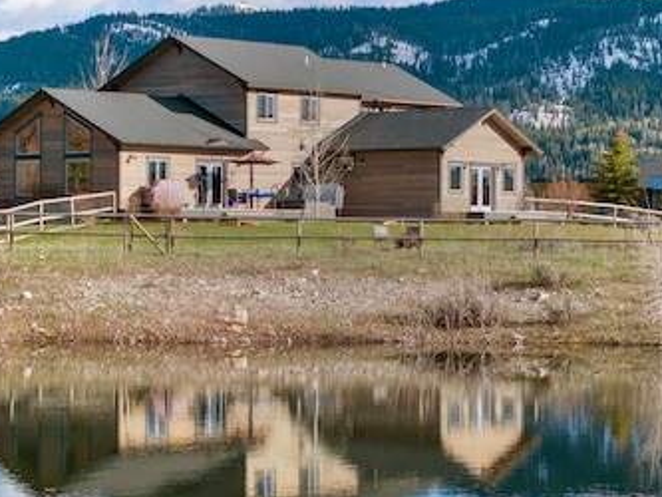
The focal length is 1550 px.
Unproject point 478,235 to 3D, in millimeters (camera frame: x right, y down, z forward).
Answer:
(4029, -361, 42766)

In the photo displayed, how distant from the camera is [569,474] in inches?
795

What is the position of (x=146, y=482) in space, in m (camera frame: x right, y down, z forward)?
(-2.30, 2.90, 19.32)

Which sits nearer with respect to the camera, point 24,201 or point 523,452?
point 523,452

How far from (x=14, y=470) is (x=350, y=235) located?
2233 centimetres

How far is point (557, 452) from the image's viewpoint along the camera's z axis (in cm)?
2155

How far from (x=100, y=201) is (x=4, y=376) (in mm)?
23551

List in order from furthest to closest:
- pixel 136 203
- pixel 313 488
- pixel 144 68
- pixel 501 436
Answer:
pixel 144 68 → pixel 136 203 → pixel 501 436 → pixel 313 488

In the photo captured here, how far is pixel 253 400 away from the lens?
987 inches

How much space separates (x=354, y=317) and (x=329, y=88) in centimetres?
2740

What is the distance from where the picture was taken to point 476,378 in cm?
2768

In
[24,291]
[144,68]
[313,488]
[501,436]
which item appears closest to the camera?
[313,488]

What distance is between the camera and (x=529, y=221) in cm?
4505

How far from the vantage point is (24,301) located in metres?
32.1

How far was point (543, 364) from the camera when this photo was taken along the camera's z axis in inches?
1158

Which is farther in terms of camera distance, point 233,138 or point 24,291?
point 233,138

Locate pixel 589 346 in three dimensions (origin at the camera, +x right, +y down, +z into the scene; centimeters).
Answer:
(510, 194, 3105)

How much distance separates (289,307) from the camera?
32295 mm

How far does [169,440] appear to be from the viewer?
71.9 ft

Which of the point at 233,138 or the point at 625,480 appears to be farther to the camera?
the point at 233,138

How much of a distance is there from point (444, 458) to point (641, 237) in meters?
14.0

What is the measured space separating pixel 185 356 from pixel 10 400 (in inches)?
207

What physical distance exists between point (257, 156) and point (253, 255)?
60.5 ft
